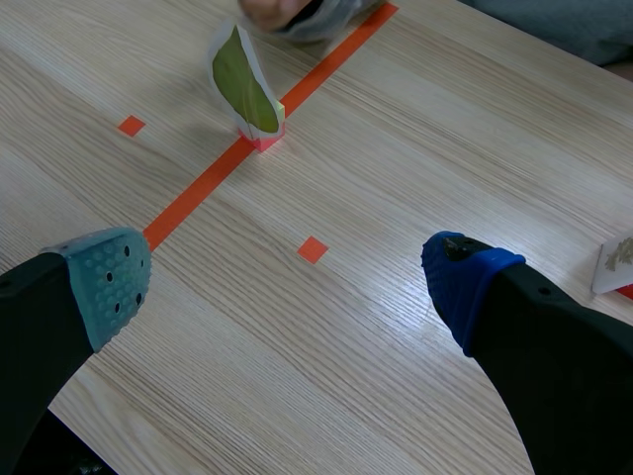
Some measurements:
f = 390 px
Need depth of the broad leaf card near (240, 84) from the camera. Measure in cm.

31.5 centimeters

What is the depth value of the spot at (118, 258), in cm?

10.5 centimeters

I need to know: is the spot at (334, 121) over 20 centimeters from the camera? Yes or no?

Yes

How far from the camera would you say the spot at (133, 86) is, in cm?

39.1 centimeters

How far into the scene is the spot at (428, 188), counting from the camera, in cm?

36.6 centimeters

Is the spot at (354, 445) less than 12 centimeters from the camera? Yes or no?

No

